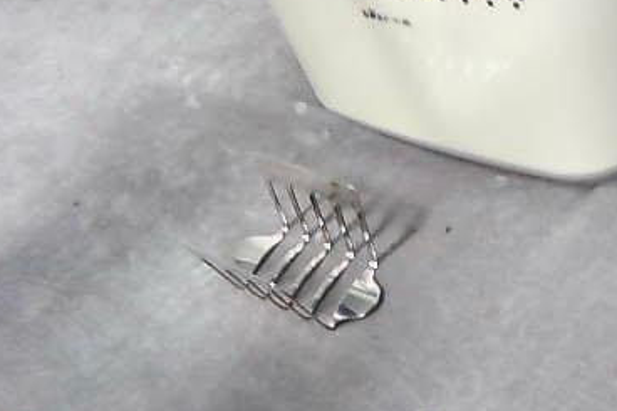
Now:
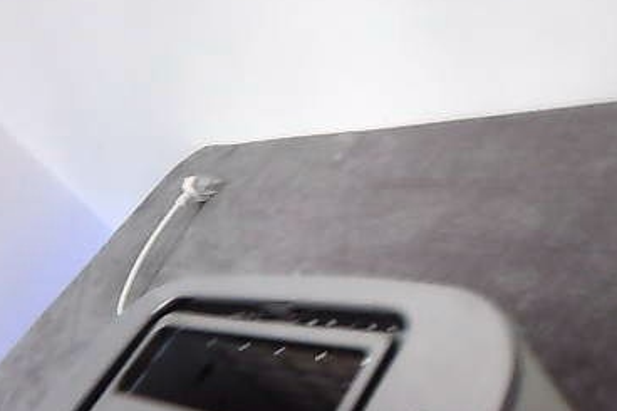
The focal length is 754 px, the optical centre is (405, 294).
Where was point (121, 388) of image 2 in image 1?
out of view
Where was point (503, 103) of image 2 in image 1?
out of view
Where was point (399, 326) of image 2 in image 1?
out of view
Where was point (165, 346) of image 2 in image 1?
out of view
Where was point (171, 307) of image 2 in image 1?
out of view
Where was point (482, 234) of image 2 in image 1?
out of view
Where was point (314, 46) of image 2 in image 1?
out of view
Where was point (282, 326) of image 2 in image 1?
out of view
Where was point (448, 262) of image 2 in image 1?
out of view
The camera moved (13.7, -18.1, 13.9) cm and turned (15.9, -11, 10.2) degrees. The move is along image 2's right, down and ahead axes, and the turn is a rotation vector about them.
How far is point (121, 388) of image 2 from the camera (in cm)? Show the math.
In image 1: out of view, so can't triangulate
Estimated depth ≈ 33.0 cm
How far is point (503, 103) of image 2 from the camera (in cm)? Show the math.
In image 1: out of view, so can't triangulate
Estimated depth ≈ 67.3 cm
